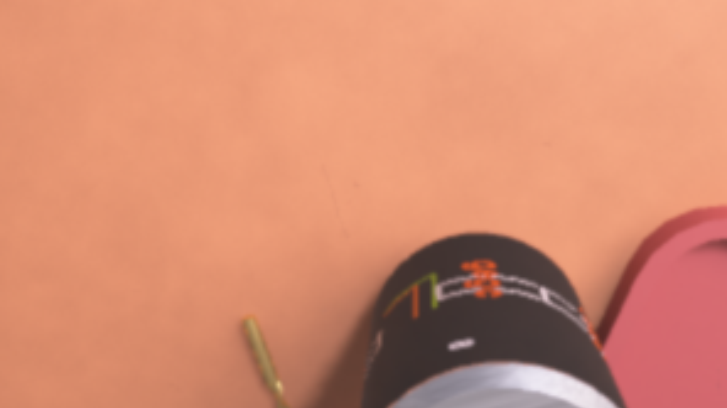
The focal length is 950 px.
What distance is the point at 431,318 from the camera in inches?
10.15

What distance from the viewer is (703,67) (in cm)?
30.3

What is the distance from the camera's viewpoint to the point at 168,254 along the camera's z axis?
33.1cm

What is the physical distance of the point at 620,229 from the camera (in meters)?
0.320

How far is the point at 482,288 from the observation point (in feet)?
0.878

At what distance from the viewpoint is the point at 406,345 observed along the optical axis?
0.826 feet

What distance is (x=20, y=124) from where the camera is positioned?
321mm

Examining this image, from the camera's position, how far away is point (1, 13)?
1.022 feet
